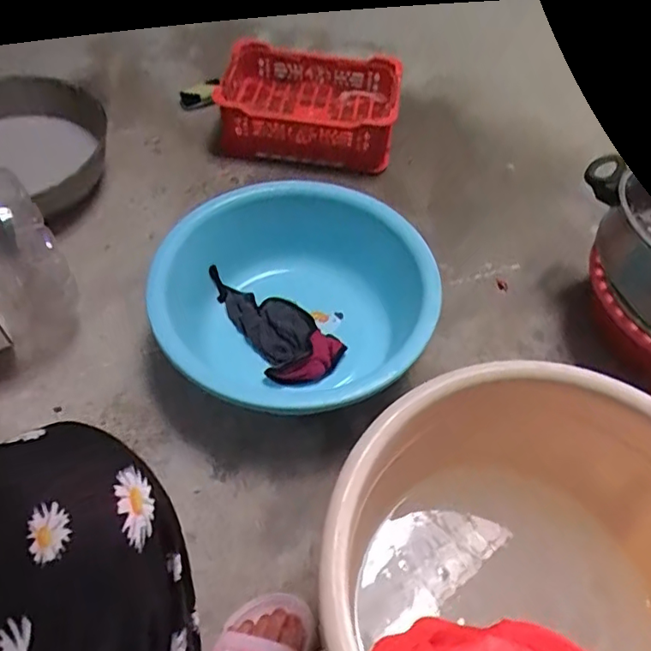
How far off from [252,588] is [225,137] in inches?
28.50

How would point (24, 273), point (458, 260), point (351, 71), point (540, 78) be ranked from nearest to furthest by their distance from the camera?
point (24, 273) → point (458, 260) → point (351, 71) → point (540, 78)

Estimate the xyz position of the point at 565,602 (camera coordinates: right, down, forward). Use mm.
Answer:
(235, 271, 562)

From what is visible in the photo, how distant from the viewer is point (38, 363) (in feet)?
2.626

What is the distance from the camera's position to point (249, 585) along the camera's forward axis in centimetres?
64.4

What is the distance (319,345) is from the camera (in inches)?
31.02

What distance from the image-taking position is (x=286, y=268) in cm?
87.6

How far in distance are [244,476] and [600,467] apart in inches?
15.73

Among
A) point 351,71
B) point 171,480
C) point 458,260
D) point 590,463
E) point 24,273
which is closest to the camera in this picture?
point 590,463

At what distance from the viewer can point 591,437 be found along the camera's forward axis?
532 millimetres

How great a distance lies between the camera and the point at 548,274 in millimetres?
931

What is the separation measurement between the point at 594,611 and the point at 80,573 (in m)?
0.485

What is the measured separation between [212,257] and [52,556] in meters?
0.619

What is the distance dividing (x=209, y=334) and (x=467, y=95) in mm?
841

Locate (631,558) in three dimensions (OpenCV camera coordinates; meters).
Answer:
(0.284, 0.215, 0.531)

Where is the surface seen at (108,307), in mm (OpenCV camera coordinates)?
(-306, -26, 808)

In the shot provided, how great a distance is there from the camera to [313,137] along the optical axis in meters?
1.021

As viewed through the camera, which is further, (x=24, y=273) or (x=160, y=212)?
(x=160, y=212)

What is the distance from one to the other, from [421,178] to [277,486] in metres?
0.615

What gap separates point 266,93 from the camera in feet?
3.815

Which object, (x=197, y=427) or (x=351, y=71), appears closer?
(x=197, y=427)

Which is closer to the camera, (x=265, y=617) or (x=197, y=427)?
(x=265, y=617)

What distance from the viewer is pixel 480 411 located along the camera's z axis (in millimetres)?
520
